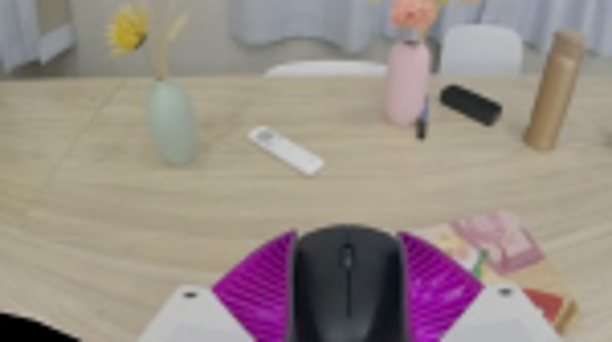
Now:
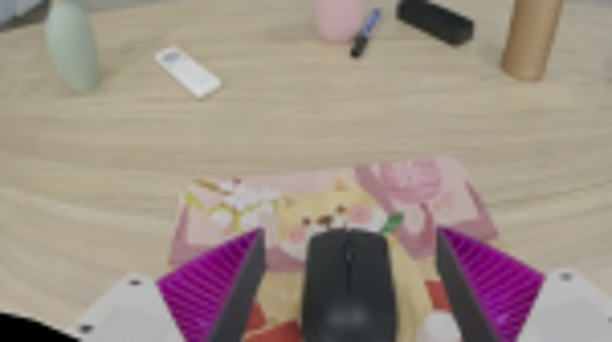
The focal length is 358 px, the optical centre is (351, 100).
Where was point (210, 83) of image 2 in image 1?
[316, 163]
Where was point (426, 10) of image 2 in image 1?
[464, 96]
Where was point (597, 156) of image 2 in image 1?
[597, 201]
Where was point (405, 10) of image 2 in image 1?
[447, 95]
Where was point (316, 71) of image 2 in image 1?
[394, 151]
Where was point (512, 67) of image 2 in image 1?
[532, 141]
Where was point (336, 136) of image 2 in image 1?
[428, 202]
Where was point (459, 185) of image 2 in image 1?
[515, 228]
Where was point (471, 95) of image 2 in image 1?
[508, 165]
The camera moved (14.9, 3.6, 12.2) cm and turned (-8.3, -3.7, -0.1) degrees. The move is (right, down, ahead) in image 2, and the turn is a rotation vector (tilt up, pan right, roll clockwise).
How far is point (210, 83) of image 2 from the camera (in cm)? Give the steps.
Match in image 1: (316, 163)
Lens distortion: too large to triangulate
Estimated depth ~ 40.1 cm
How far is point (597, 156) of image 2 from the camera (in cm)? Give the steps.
Match in image 1: (597, 201)
Lens distortion: too large to triangulate
Estimated depth ~ 32.2 cm
